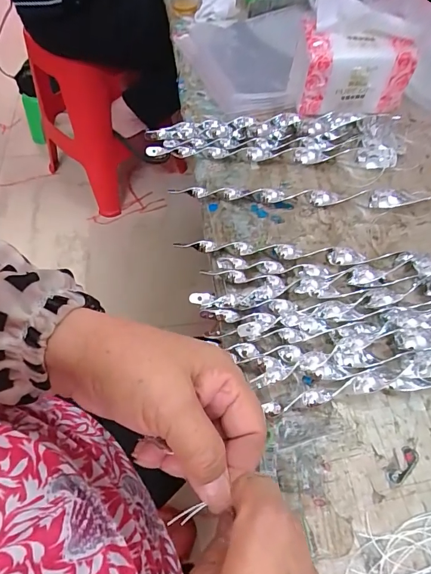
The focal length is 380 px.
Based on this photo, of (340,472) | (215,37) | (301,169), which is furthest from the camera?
(215,37)

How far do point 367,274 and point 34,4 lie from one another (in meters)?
1.161

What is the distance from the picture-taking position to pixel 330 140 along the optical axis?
1.579 feet

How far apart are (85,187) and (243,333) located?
1.404 metres

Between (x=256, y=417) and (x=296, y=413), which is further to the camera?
(x=296, y=413)

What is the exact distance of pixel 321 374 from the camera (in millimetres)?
304

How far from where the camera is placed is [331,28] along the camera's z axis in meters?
0.501

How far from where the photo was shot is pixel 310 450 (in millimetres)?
283

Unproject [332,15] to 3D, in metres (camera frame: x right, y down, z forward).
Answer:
(0.152, -0.354, 0.500)

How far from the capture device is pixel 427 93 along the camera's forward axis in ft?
1.807

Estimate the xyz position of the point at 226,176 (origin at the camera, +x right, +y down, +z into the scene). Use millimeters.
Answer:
(13, -131, 457)

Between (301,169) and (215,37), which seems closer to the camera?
(301,169)

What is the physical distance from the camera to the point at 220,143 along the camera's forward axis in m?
0.480

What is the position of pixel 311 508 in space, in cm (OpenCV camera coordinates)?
(6.6, 15.1, 26.3)

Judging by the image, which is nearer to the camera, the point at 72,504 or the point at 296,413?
the point at 72,504

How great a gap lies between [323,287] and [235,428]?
195 millimetres

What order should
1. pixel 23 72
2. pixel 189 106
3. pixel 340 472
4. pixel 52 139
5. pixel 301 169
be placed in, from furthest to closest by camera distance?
pixel 23 72, pixel 52 139, pixel 189 106, pixel 301 169, pixel 340 472

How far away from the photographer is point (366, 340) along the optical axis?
31.3 cm

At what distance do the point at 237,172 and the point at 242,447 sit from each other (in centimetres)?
35.1

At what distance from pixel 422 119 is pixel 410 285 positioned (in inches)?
12.78

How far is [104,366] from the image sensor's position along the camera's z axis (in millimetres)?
178

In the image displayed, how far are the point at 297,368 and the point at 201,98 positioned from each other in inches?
17.62

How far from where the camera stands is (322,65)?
48.5 cm
